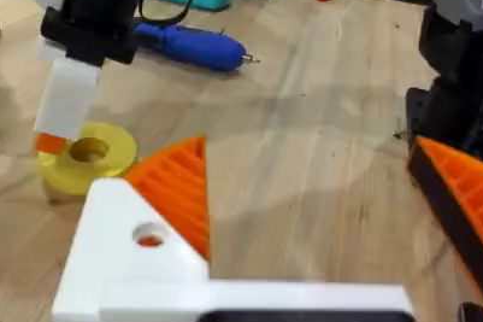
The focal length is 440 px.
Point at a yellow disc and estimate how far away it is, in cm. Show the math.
Pixel: (95, 157)
Edges: (49, 183), (128, 133)
Size in the image = sqrt((128 - 49)**2 + (183 - 133)**2) = 93 px
Physical size ~ 9.0 cm
Distance from the camera = focal length * physical size / size in the image = 440 * 9.0 / 93 = 42.6 cm
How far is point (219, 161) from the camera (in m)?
0.44
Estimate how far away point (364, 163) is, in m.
0.46
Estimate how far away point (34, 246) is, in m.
0.34
